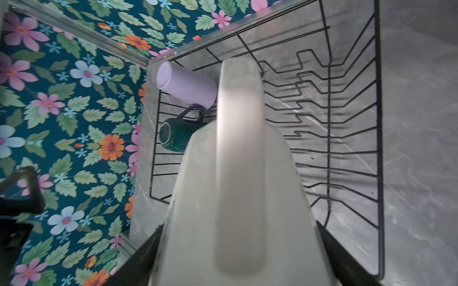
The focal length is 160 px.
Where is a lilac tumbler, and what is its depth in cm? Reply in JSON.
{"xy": [191, 86], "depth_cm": 37.4}
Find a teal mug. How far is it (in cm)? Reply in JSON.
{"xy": [177, 129], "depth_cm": 34.9}
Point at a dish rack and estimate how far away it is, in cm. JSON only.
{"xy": [323, 90], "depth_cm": 31.5}
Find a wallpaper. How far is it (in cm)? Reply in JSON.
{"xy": [72, 91], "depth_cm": 57.8}
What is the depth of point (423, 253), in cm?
22.6
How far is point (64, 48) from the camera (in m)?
0.56
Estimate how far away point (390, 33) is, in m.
0.27
